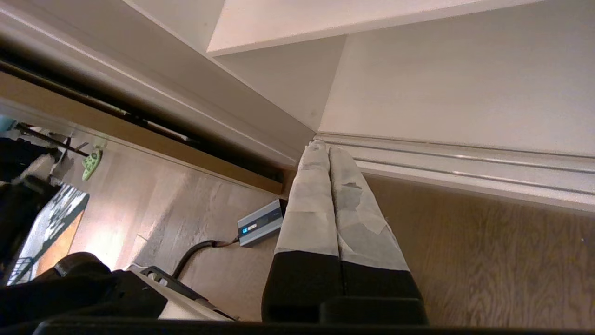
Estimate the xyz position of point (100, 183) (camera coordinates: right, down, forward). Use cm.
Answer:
(-149.9, 10.7, 224.3)

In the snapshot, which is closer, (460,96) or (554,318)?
(554,318)

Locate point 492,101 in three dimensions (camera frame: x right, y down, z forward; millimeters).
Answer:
(460, -161, 710)

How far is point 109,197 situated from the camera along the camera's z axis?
2.059 metres

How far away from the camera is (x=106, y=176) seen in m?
2.212

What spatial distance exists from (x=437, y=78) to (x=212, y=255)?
1.048 meters

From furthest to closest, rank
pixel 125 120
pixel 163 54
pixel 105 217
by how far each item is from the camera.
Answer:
pixel 105 217, pixel 125 120, pixel 163 54

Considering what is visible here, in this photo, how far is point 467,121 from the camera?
0.730 metres

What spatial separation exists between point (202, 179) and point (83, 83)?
85.5 cm

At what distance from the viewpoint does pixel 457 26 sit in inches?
31.94

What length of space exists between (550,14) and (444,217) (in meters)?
0.530

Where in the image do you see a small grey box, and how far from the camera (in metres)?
[261,228], 1.060 metres

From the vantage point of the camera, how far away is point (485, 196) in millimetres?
728

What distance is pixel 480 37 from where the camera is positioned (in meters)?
0.765

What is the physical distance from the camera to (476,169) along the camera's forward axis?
696mm

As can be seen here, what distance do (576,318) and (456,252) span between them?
231 mm

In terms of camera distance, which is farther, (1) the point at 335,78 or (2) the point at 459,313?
(1) the point at 335,78

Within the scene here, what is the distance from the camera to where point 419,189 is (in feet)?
2.711
